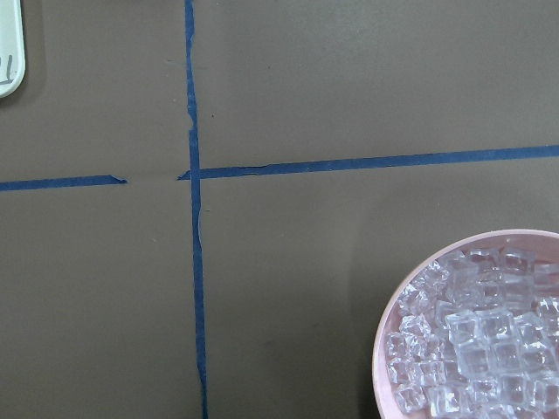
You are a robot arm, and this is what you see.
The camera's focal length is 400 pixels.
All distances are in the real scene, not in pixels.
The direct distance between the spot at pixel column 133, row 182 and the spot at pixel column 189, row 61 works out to 13.8 cm.
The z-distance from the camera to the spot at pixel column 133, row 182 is 42.0 cm.
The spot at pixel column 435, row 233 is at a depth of 37.9 cm.
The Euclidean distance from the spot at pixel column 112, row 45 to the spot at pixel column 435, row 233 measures 38.0 cm.
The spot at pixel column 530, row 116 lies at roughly 36.9 cm from the camera.
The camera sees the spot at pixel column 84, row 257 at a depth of 42.6 cm.
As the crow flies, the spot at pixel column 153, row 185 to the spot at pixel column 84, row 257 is 10.7 cm.
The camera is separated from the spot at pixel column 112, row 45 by 42.6 cm.
